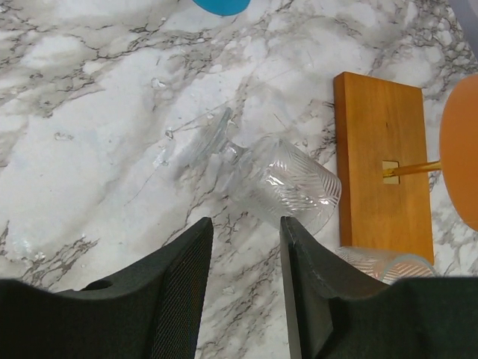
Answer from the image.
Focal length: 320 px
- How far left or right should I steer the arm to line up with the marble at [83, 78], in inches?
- left 5.2 inches
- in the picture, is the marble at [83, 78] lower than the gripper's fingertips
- no
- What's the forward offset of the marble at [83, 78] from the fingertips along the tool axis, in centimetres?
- 14.5 centimetres
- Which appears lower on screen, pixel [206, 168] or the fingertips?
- the fingertips
